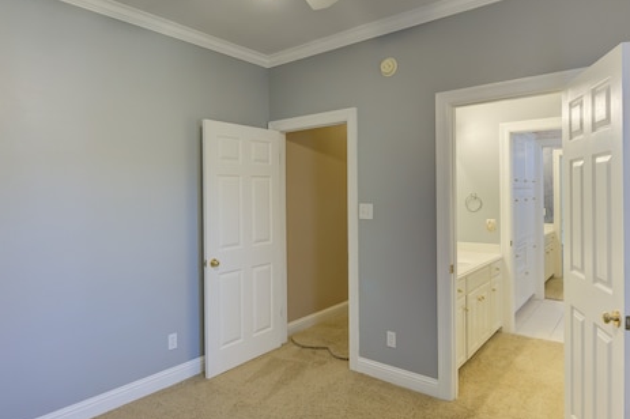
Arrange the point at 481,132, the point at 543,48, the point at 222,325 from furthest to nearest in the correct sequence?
the point at 481,132 > the point at 222,325 > the point at 543,48

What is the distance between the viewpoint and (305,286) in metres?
4.20

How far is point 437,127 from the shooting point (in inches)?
101

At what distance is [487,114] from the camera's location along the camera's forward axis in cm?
393

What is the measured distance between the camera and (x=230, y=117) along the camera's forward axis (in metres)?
3.32

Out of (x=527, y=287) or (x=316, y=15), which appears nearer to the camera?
(x=316, y=15)

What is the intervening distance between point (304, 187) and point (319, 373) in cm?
188

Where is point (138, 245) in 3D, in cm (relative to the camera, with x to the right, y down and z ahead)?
(-126, 25, 275)

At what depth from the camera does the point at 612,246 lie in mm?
1535

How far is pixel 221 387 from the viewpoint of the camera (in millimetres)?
2900

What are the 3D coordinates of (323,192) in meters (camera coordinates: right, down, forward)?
(0.10, -0.21, 4.38)

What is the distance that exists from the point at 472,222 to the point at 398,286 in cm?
170

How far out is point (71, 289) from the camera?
7.99 ft

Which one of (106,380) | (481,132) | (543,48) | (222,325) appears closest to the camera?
(543,48)

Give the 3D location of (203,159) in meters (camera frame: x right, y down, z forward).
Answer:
(-0.88, -0.40, 2.98)

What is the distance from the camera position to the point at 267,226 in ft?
11.4

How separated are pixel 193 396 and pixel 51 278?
125 centimetres

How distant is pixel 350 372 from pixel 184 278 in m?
1.53

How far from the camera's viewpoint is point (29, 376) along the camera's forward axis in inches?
89.9

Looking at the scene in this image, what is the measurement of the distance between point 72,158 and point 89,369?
1366 millimetres

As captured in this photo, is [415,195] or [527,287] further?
[527,287]

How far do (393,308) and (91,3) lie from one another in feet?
9.72

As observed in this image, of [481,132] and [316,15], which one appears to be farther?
[481,132]
